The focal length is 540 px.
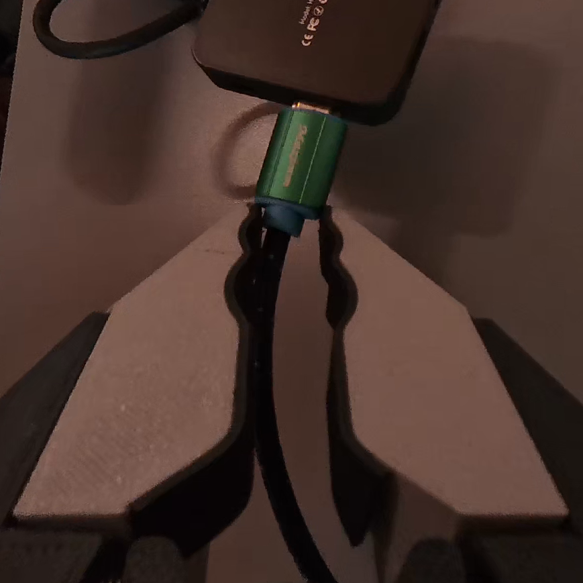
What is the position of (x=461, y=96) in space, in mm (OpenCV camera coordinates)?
(56, -66, 174)

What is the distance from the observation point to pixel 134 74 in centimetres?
22.9

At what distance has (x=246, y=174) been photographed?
0.660ft

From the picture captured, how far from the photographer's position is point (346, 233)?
0.119 meters

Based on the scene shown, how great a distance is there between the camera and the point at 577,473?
0.070 meters

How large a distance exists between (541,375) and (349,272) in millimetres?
39

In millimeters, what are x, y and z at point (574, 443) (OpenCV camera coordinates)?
(38, 20, 74)

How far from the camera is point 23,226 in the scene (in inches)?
9.47

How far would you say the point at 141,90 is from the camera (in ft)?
0.743

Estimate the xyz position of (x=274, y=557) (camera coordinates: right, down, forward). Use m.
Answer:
(-0.005, 0.083, 0.176)

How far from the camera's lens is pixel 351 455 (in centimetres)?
7.3

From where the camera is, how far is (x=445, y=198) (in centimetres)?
17.1

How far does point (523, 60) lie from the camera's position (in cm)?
16.8
